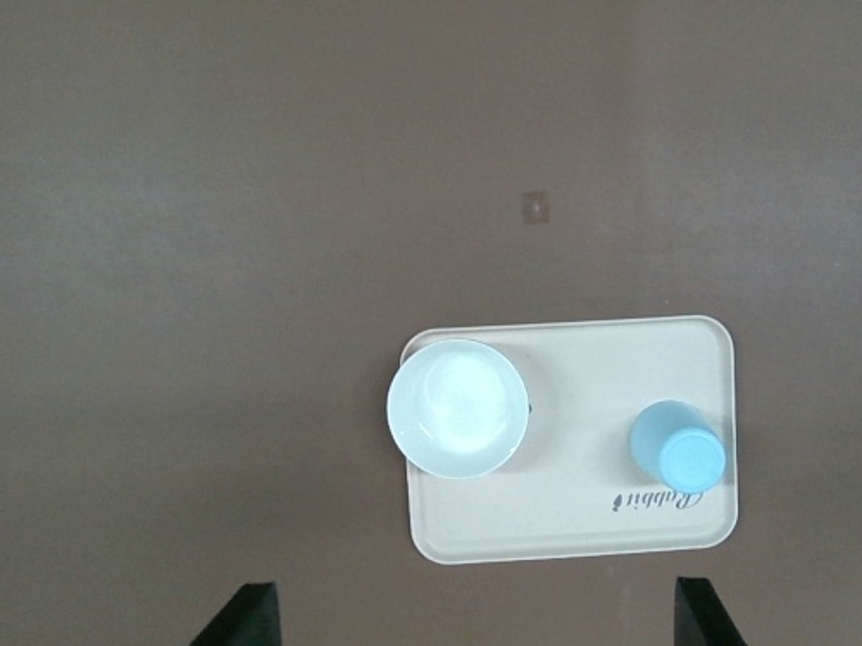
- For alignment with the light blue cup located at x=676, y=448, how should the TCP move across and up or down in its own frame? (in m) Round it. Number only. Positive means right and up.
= [0.13, -0.06]
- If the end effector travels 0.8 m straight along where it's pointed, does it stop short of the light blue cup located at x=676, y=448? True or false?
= false
